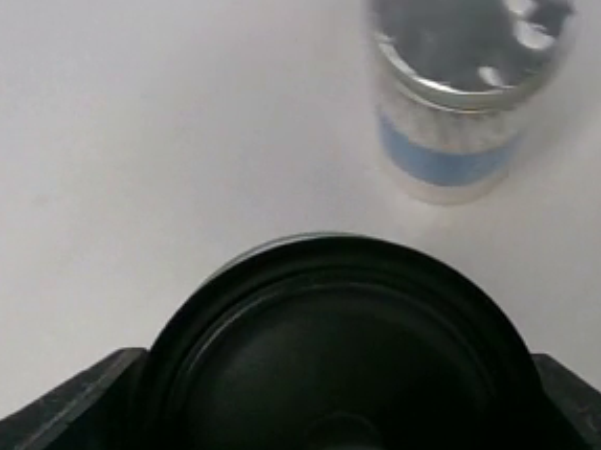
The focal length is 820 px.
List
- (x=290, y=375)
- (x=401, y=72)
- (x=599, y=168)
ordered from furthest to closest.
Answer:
1. (x=599, y=168)
2. (x=401, y=72)
3. (x=290, y=375)

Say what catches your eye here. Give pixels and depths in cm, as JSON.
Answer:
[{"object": "black-capped jar", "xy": [334, 440], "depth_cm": 10.1}, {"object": "blue label", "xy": [442, 162], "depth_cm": 27.6}]

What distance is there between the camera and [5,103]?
379mm

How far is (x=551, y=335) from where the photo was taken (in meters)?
0.333

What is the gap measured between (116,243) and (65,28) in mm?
101

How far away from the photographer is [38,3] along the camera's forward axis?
38.5 centimetres

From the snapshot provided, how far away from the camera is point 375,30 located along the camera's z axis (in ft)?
0.682

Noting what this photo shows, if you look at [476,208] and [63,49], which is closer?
[476,208]

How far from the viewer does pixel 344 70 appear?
1.187 ft

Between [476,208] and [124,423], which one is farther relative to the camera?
[476,208]

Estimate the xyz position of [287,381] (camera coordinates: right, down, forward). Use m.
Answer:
(-0.002, 0.022, 0.114)

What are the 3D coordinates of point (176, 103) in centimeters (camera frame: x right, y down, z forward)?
(-5.3, -5.3, 36.9)

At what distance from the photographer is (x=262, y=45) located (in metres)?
0.368

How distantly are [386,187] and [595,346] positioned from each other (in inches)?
4.35

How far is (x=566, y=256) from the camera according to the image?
1.107 feet

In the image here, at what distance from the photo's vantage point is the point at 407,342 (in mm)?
114

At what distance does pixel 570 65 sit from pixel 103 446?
11.44 inches

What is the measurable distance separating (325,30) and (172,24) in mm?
68
